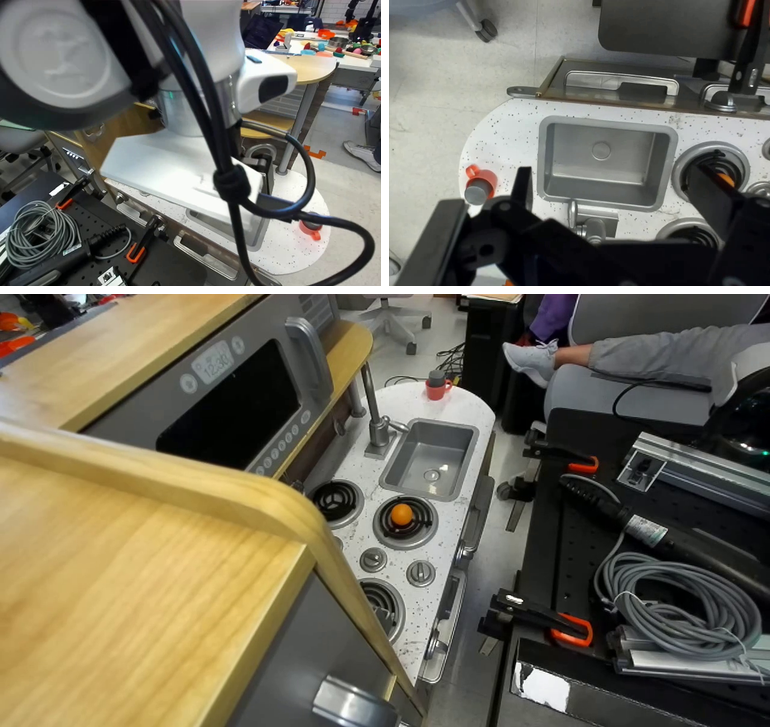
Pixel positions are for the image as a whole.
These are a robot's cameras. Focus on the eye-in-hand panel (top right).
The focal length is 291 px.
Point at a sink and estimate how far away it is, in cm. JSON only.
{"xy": [602, 171], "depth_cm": 63.5}
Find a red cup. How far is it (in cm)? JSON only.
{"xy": [490, 179], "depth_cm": 56.7}
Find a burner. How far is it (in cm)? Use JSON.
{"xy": [710, 146], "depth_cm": 51.7}
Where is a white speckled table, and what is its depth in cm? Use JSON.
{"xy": [507, 135], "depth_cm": 55.2}
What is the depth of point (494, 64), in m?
1.05
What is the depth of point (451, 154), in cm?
121.3
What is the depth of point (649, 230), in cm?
60.4
